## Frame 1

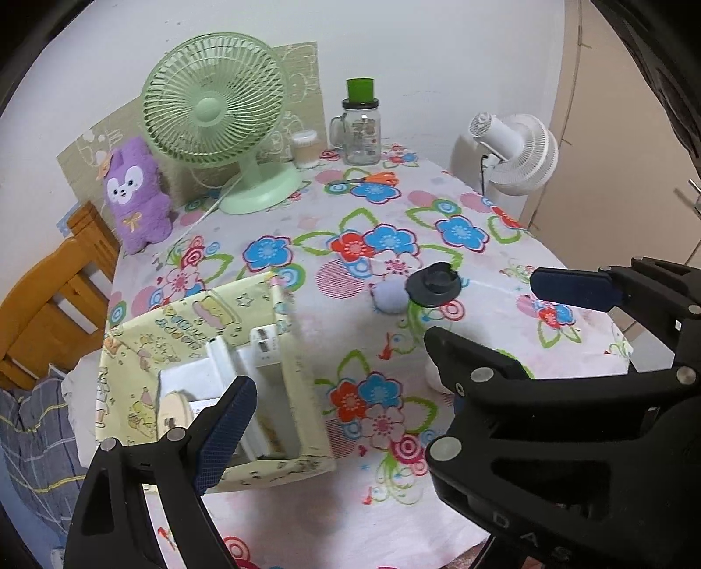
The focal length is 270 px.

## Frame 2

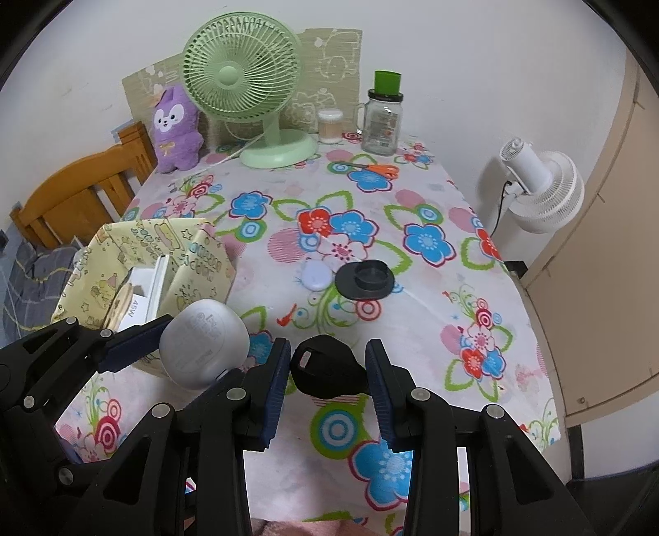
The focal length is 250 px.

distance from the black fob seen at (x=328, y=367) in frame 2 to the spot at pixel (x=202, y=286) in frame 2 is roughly 17.1 centimetres
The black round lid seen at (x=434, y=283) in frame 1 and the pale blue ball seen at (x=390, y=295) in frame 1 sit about 5.2 centimetres from each other.
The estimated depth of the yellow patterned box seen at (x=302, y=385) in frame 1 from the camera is 16.1 centimetres.
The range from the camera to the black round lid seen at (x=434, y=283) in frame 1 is 29.6 centimetres.
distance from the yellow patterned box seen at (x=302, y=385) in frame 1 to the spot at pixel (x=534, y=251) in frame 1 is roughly 38.5 centimetres
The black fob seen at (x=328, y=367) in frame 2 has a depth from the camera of 11.4 centimetres.
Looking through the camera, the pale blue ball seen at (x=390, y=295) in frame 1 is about 29.8 centimetres away.
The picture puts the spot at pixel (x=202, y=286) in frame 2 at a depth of 22.8 centimetres.
